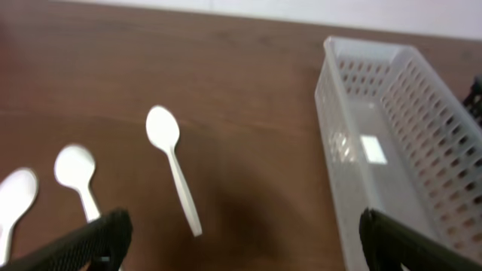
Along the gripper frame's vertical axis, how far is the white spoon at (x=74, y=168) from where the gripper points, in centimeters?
For the arm to point straight at the white spoon at (x=74, y=168), its up/down shift in the gripper frame is 7.7 centimeters down.

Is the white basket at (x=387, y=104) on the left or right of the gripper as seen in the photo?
That's right.

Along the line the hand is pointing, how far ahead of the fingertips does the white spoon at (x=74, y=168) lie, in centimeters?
15.2 centimeters from the fingertips.

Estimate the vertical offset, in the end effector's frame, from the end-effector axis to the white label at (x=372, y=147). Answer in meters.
In gripper coordinates, the vertical correction needed to align with the white label at (x=372, y=147) is 0.084 meters down.

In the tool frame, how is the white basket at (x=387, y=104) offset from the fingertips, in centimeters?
Move 21.0 centimeters right, 4.2 centimeters down and 26.6 centimeters forward.

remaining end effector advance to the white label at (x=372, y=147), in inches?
8.4 inches or so.

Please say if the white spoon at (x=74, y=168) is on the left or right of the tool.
It's left for the white spoon at (x=74, y=168).

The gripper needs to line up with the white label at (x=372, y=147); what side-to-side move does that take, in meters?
Close to 0.172 meters right.

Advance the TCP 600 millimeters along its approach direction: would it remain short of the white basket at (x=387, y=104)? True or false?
false

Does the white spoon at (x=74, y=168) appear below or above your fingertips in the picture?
The white spoon at (x=74, y=168) appears above the fingertips in the picture.

